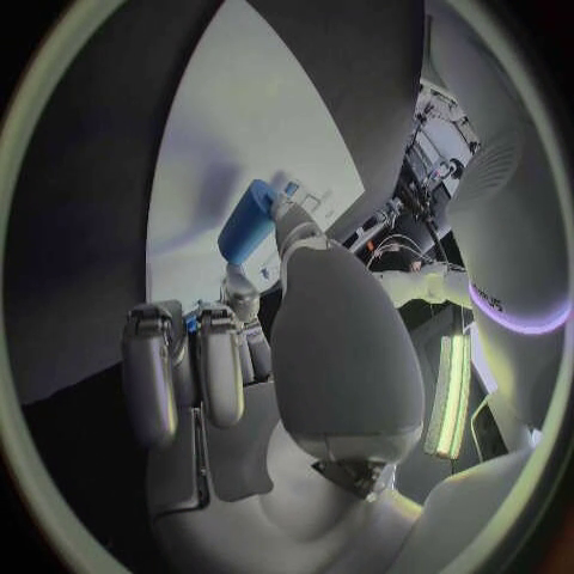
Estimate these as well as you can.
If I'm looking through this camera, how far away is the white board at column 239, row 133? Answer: roughly 89 mm
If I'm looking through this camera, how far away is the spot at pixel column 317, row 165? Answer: roughly 164 mm
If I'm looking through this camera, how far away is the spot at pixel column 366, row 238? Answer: roughly 1565 mm
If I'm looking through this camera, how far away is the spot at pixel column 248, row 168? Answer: roughly 118 mm
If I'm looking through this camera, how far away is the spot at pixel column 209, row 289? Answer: roughly 254 mm
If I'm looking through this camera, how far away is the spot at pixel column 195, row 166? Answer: roughly 89 mm
